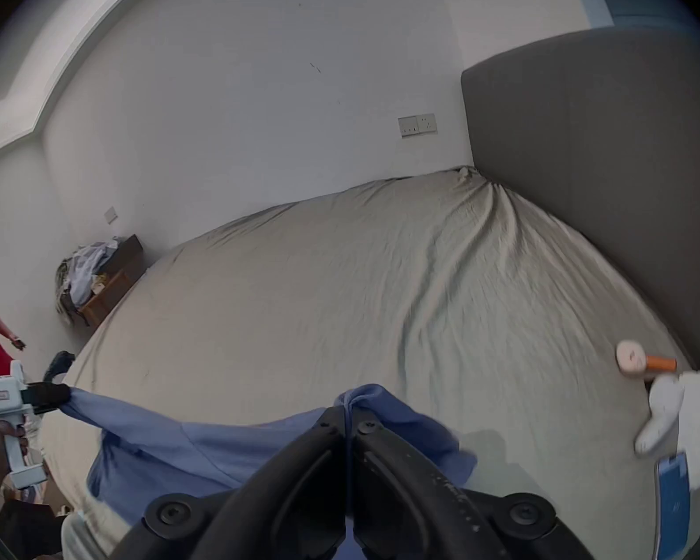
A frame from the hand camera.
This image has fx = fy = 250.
How far away from the viewer does point 222,185 sit (millimeters)? Answer in a sentence.
=> From the viewpoint of this photo, point 222,185 is 1244 millimeters away.
Tell me how far it is between point 401,122 and point 364,95. Use millimeters. Answer in a sentence.
=> A string stretched from point 401,122 to point 364,95 would measure 218 millimeters.
If I drew a straight line from point 312,301 to point 562,212, how long would it be (millimeters)? Answer in a sentence.
=> The vector from point 312,301 to point 562,212 has a length of 666 millimeters.
I want to know how far point 562,212 is from the camera. Use millimeters. Answer in a sentence.
=> The camera sees point 562,212 at a depth of 479 millimeters.
From where this photo was taken, how far away is point 506,411 (millimeters)? Answer in a sentence.
=> Seen from the camera, point 506,411 lies at a depth of 229 millimeters.
At what distance from the camera does point 401,122 appear (millimeters)? Answer in a sentence.
=> Point 401,122 sits 1030 millimeters from the camera.
How much distance separates the camera from point 312,301 (millimeters)? Answer in a sentence.
=> The depth of point 312,301 is 514 millimeters.
Range to point 241,282 (millimeters)? Answer in a sentence.
=> Point 241,282 lies at roughly 682 millimeters from the camera.
